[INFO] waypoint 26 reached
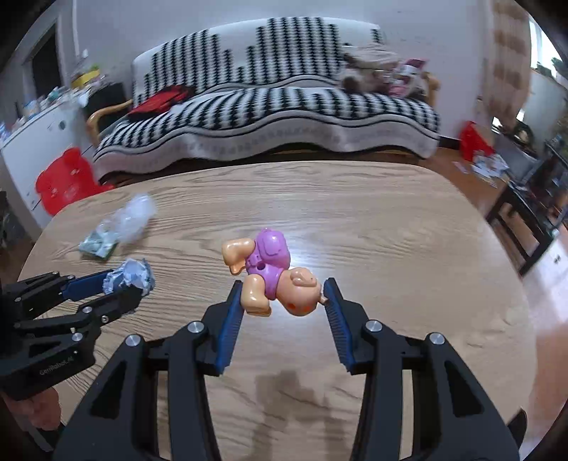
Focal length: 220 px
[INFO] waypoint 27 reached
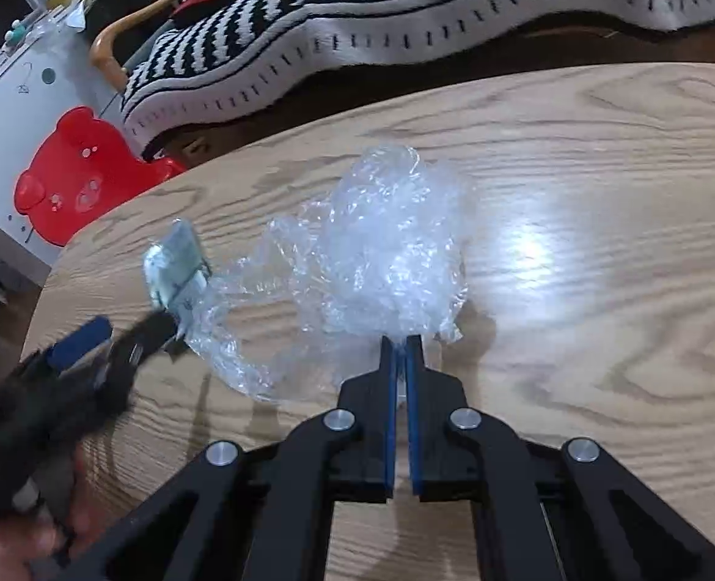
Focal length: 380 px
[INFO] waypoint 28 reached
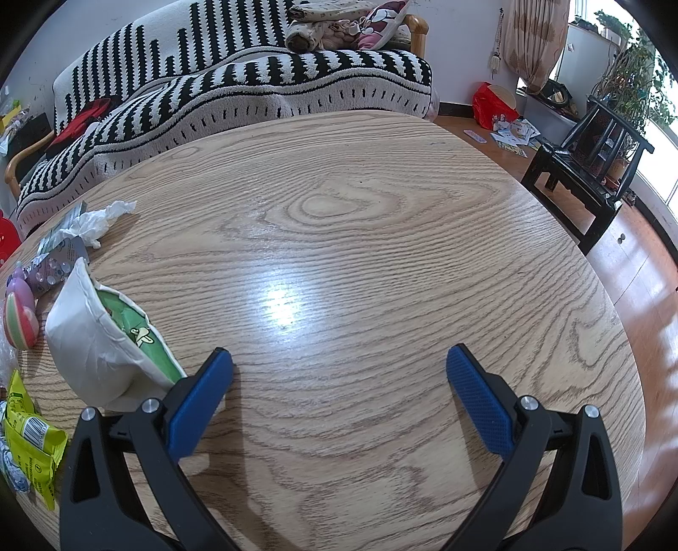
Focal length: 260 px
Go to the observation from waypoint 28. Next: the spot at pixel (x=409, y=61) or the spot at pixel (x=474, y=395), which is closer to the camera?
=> spot at pixel (x=474, y=395)
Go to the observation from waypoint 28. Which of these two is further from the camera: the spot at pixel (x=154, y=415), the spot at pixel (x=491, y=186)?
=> spot at pixel (x=491, y=186)
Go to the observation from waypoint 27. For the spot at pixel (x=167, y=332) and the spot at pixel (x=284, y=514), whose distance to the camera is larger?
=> spot at pixel (x=167, y=332)
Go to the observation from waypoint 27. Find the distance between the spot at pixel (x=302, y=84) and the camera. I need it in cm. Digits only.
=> 61.6
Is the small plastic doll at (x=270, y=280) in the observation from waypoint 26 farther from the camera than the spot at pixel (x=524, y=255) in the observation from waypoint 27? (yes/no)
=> no
